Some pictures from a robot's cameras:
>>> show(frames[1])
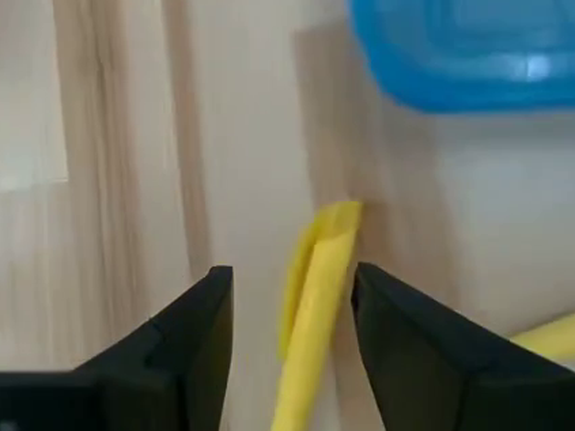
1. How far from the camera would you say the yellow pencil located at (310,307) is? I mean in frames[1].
12.5 cm
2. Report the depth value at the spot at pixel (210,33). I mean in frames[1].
13.9 cm
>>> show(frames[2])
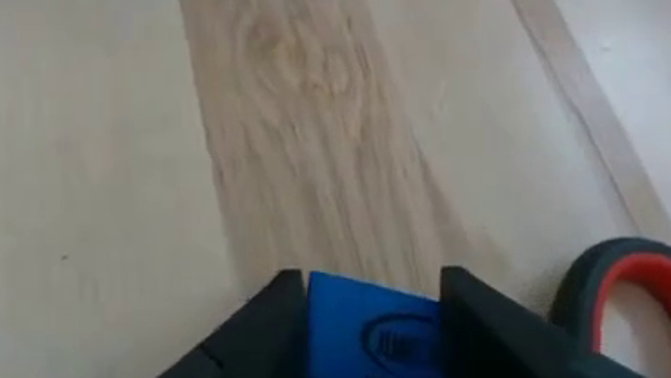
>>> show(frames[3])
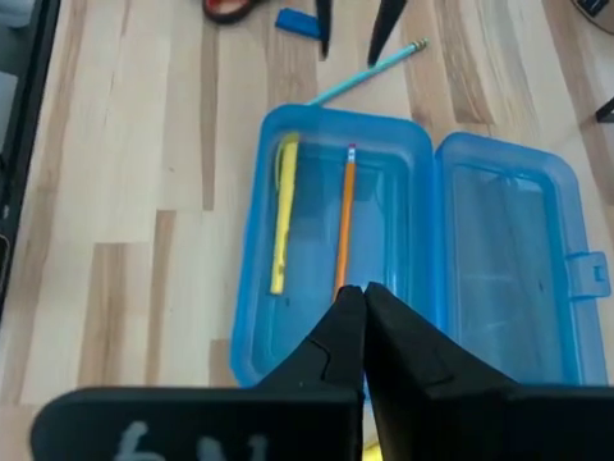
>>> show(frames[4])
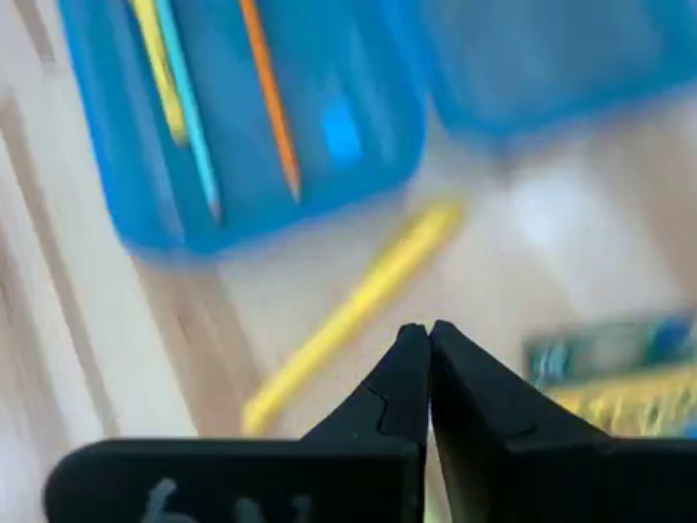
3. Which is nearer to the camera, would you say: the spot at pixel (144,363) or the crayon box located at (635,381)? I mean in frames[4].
the crayon box located at (635,381)
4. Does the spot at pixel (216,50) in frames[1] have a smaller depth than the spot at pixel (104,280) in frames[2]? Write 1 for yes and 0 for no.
0
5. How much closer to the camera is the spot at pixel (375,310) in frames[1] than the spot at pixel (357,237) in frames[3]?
25.2 cm
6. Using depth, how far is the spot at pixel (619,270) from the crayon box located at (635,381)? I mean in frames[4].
5.2 cm
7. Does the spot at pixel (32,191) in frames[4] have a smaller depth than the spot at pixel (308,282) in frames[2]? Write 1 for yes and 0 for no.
0
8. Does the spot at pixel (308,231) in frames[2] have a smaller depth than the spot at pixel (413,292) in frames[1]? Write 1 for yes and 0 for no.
0
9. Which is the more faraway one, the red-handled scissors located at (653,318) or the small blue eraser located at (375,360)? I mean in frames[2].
the red-handled scissors
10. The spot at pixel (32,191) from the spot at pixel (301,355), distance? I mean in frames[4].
17.1 cm
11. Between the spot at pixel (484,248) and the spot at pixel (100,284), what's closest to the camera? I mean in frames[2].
the spot at pixel (100,284)
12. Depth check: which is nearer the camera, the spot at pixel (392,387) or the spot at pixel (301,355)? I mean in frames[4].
the spot at pixel (392,387)
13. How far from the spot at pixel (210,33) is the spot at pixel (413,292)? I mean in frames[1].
10.2 cm
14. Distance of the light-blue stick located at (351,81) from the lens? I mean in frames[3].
39.0 cm
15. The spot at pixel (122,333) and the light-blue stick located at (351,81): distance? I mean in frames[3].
29.0 cm
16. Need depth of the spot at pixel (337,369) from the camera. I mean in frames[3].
6.3 cm
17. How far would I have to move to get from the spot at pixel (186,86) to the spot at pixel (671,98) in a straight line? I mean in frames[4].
22.6 cm
